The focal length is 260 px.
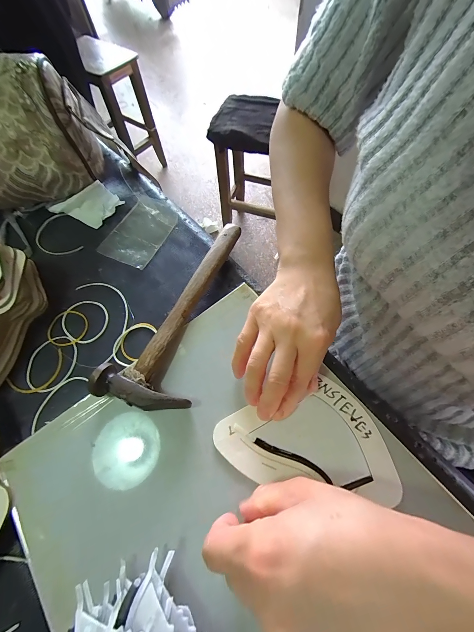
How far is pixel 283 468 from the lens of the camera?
21.5 cm

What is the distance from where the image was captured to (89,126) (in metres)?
0.328

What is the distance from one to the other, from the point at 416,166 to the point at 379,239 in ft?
0.140

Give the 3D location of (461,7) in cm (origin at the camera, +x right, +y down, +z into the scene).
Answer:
(10.8, -14.9, 12.5)

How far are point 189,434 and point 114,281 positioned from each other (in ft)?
0.694

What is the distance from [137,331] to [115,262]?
10.6 centimetres

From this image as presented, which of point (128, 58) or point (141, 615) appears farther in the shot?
point (128, 58)

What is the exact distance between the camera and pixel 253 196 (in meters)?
1.398

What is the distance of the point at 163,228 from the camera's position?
36.1cm

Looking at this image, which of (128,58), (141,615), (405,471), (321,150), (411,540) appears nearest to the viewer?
(411,540)

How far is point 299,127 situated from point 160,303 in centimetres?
24.6

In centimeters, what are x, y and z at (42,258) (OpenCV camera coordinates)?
(-25.8, -7.6, 34.3)

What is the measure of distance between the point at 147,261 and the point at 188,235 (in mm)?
66

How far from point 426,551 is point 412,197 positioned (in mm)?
183

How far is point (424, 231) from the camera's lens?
0.491 feet

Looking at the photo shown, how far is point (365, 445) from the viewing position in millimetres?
220

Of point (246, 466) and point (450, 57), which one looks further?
point (246, 466)

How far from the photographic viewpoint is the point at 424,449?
23.1 centimetres

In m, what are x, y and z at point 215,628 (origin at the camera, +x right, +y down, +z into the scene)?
(-0.015, 0.216, 0.179)

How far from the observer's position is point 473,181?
0.134 metres

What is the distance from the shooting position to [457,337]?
0.486 ft

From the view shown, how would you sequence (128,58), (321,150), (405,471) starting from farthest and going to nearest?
(128,58) > (321,150) > (405,471)

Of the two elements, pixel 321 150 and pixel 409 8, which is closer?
pixel 409 8
